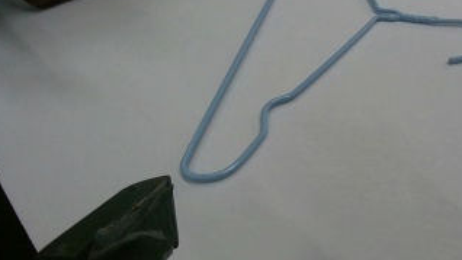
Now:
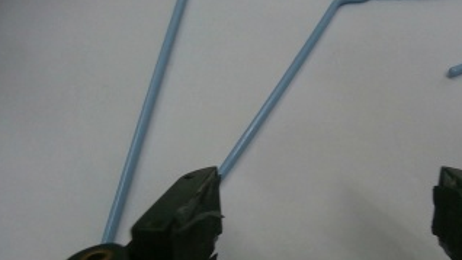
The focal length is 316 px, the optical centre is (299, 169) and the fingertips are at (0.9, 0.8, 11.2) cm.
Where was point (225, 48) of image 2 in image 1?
[298, 32]
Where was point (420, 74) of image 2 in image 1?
[430, 61]
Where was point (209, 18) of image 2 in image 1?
[288, 15]
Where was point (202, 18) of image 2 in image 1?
[282, 14]
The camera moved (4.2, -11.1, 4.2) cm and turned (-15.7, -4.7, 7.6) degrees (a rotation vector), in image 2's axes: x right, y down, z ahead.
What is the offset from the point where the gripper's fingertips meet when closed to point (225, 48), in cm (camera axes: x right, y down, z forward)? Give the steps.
Same point in image 1: (298, 32)
Lens distortion: small
With the camera's turn undone = (298, 32) rotated by (15.7, 4.7, -7.6) degrees = (298, -88)
Shift in y = -88 - 48 = -136 px
Pixels from centre = -88 - 169 = -257 px
Depth = (focal length · move down - pixels from centre · move ahead) / shift = (316 · (-11.1) - (-257) · 4.2) / (-136) = (-3507.6 - (-1079.4)) / (-136) = -2428.2 / (-136) = 17.9 cm
Right of the camera = (x - centre x) · depth / focal length = (225 - 299) · 17.9 / 316 = -4.2 cm
Down from the camera = (y - centre y) · depth / focal length = (48 - 169) · 17.9 / 316 = -6.9 cm
Offset = (right, down, depth) - fingertips = (-4.2, -6.9, 17.9) - (0.9, 0.8, 11.2) = (-5.1, -7.7, 6.7) cm
Between the fingers? no
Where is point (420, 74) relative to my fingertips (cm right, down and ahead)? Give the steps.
Same point in image 1: (430, 61)
Lens distortion: small
With the camera's turn undone = (430, 61) rotated by (15.7, 4.7, -7.6) degrees = (461, -79)
Shift in y = -79 - 74 = -153 px
Pixels from centre = -79 - 169 = -248 px
Depth = (focal length · move down - pixels from centre · move ahead) / shift = (316 · (-11.1) - (-248) · 4.2) / (-153) = (-3507.6 - (-1041.6)) / (-153) = -2466 / (-153) = 16.1 cm
Right of the camera = (x - centre x) · depth / focal length = (420 - 299) · 16.1 / 316 = 6.2 cm
Down from the camera = (y - centre y) · depth / focal length = (74 - 169) · 16.1 / 316 = -4.8 cm
Offset = (right, down, depth) - fingertips = (6.2, -4.8, 16.1) - (0.9, 0.8, 11.2) = (5.3, -5.6, 4.9) cm
Between the fingers? no
